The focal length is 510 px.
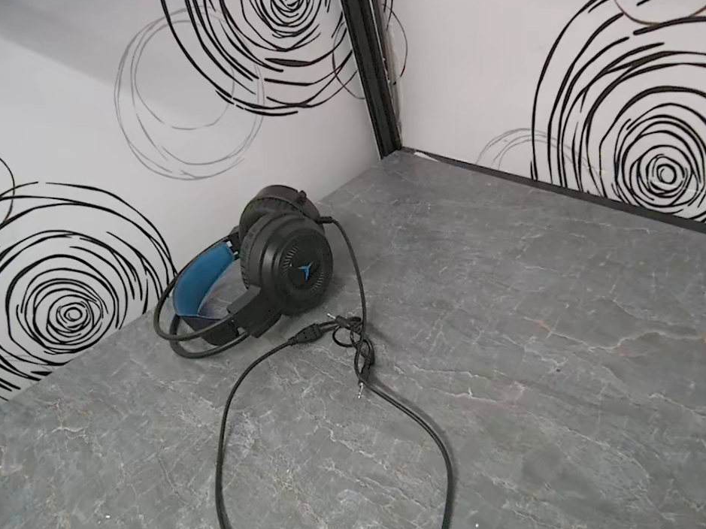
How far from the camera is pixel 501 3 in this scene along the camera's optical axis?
0.614m

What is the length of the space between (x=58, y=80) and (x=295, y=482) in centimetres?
51.2

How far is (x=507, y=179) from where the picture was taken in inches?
25.59

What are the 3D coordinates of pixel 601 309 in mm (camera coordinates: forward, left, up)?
(437, -213, -38)

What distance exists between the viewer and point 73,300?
66.5cm

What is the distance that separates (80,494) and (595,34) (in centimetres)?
65.1

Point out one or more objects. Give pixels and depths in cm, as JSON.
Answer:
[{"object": "black headset", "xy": [277, 262], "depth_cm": 49.8}]

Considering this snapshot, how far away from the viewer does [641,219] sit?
0.516 metres

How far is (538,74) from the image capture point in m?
0.614

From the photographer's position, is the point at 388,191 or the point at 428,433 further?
the point at 388,191

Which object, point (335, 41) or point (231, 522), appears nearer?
point (231, 522)

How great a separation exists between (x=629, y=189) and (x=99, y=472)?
612 millimetres

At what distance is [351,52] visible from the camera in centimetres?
80.2

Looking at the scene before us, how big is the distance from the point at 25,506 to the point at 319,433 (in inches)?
11.24

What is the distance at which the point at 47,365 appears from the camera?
66.6cm

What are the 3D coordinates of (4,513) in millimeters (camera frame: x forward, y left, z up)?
(442, 323, -217)

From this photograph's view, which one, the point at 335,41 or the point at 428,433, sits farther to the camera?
the point at 335,41

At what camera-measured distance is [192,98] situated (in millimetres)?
688
